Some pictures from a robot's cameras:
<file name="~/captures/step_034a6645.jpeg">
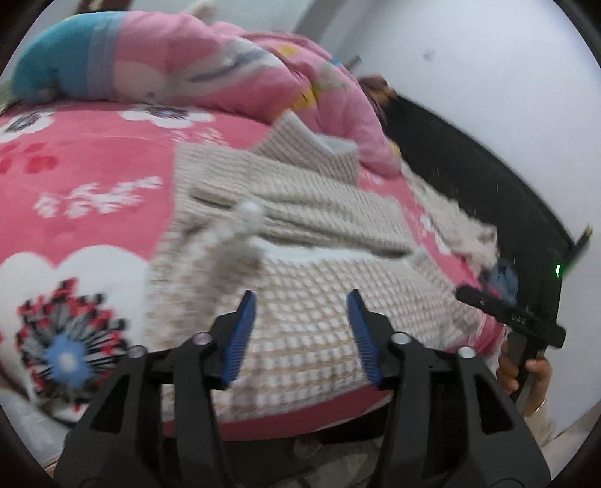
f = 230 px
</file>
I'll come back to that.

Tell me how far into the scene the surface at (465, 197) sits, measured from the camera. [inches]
approx. 32.8 inches
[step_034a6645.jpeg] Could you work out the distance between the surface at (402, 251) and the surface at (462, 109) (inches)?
approx. 43.4 inches
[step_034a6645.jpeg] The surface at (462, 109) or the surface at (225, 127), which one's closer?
the surface at (225, 127)
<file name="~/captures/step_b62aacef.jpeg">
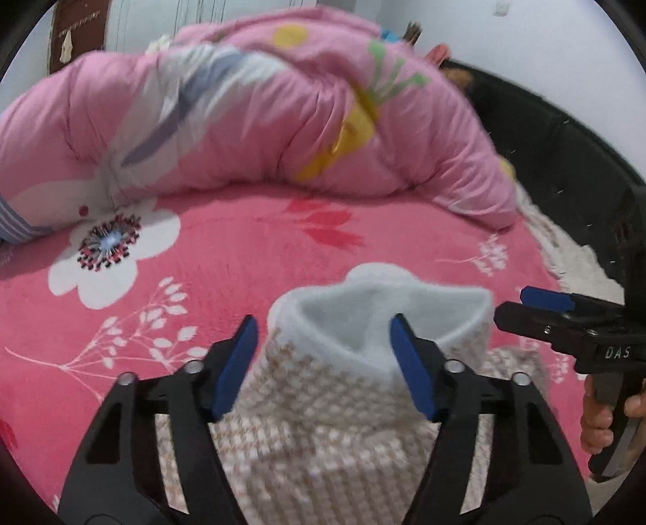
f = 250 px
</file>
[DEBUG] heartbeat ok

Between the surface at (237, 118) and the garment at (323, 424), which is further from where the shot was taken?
the surface at (237, 118)
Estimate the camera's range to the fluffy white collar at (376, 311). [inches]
approx. 7.0 inches
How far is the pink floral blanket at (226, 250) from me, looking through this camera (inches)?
approx. 11.7 inches
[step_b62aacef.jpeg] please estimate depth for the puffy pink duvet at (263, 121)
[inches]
approx. 11.7 inches
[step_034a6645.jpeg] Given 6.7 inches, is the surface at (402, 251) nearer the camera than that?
nope
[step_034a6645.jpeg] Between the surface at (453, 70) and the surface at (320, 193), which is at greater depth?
the surface at (453, 70)
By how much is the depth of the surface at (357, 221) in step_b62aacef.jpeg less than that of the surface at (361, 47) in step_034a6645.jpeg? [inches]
53.9 inches
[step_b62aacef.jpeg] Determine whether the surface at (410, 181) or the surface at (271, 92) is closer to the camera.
the surface at (271, 92)
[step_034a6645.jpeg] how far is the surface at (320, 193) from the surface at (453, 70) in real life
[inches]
approx. 55.6 inches
